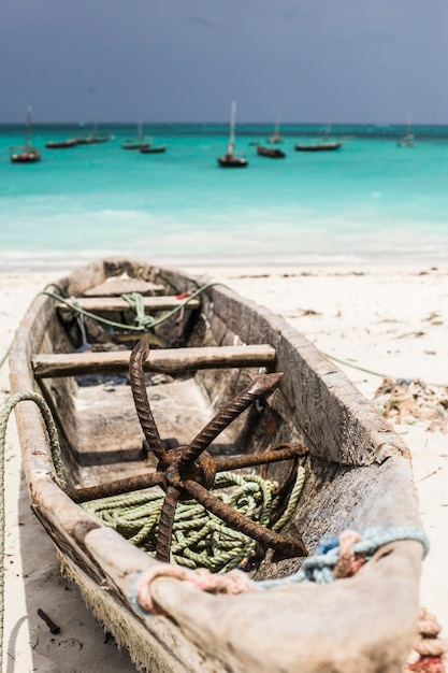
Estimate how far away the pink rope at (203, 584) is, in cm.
141.3
